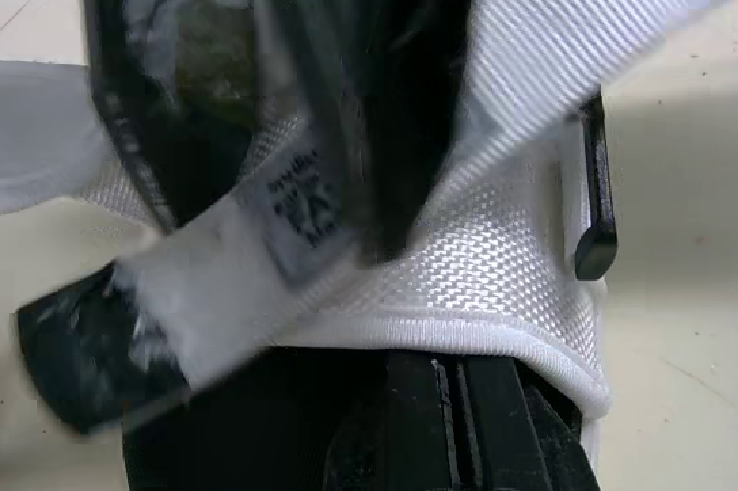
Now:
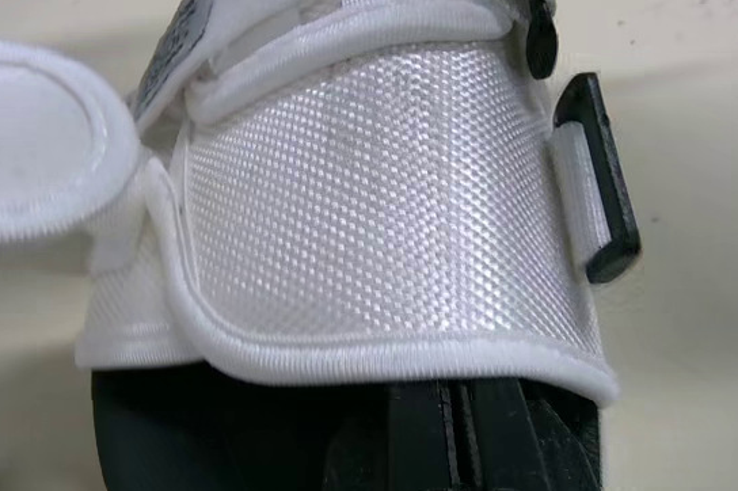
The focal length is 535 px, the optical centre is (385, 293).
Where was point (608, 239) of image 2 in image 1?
[587, 227]
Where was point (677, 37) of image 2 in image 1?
out of view
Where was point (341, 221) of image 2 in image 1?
moved
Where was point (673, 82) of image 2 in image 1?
out of view
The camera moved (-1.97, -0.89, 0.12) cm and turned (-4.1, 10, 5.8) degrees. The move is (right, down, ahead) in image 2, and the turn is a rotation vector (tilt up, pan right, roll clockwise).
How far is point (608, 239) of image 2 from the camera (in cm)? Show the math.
Same point in image 1: (587, 227)
Lens distortion: small
With the camera's turn undone = (587, 227) rotated by (4.1, -10, -5.8) degrees = (479, 177)
Disparity in x = 479 - 608 = -129 px
Pixels from centre = 479 - 385 = 94 px
Depth = (focal length * move right - pixels from centre * move ahead) / disparity = (535 * (-1.97) - 94 * 0.12) / (-129) = (-1053.95 - 11.28) / (-129) = -1065.23 / (-129) = 8.3 cm
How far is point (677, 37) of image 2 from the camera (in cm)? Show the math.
Same point in image 1: out of view, so can't triangulate
Estimated depth: about 17.5 cm
